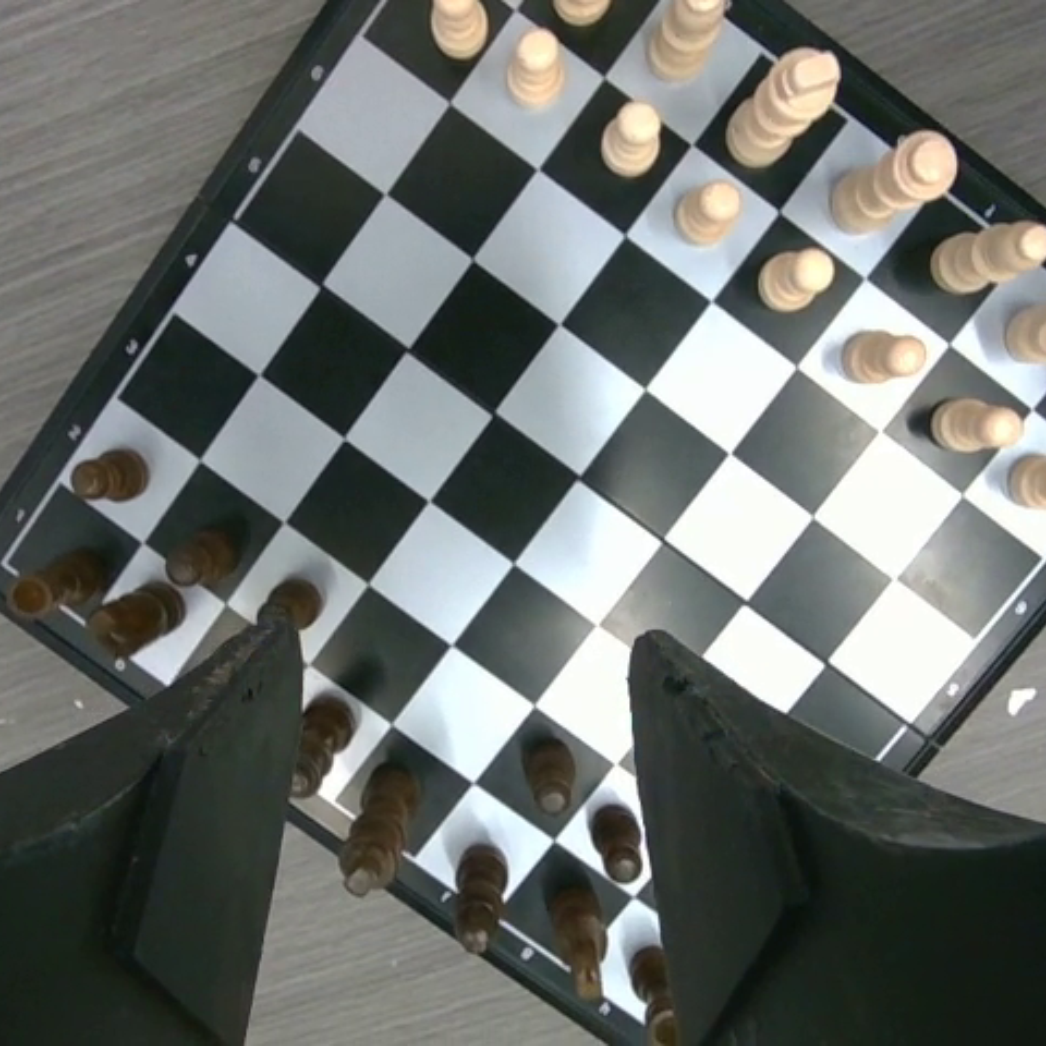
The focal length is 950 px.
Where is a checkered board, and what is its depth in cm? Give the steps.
Location: (500, 419)
Opposite edges: (310, 830), (875, 77)
Apparent span = sqrt((875 - 310)^2 + (830 - 77)^2) = 941 px
True span: about 28.0 cm
Depth = focal length * true span / apparent span = 950 * 28.0 / 941 = 28.3 cm
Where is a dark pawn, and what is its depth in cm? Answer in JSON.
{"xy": [325, 735], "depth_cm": 27.6}
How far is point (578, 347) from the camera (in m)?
0.276
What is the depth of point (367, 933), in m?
0.320
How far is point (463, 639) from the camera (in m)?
0.288
